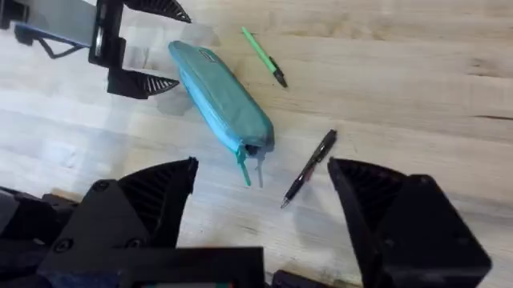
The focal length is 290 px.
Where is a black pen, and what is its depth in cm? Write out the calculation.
Position in the image: (330, 138)
Endpoints: (283, 207), (335, 130)
Apparent size = sqrt((335 - 283)^2 + (207 - 130)^2) = 93 px
True size: about 14.5 cm
Depth = focal length * true size / apparent size = 290 * 14.5 / 93 = 45.2 cm
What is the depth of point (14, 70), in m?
0.727
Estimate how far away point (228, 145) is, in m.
0.445
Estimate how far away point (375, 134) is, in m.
0.439
